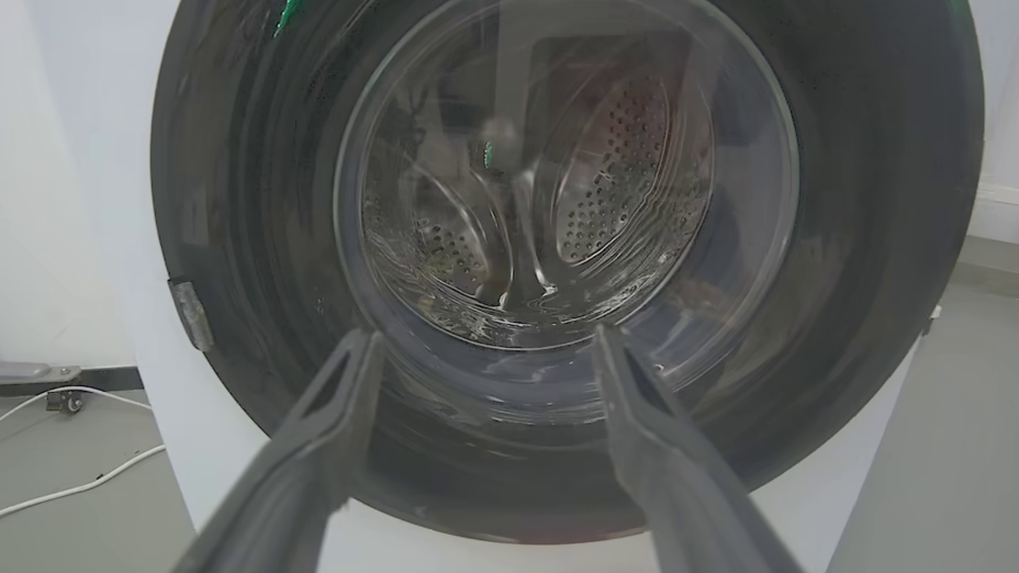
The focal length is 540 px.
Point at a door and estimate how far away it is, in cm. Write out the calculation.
Position in the image: (260, 148)
Edges: (159, 237), (963, 237)
Apparent size = 963 - 159 = 804 px
Actual size ≈ 49.1 cm
Depth = focal length * actual size / apparent size = 540 * 49.1 / 804 = 33.0 cm
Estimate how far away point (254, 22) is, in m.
0.28
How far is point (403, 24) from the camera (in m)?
0.30
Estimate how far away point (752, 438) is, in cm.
39.7
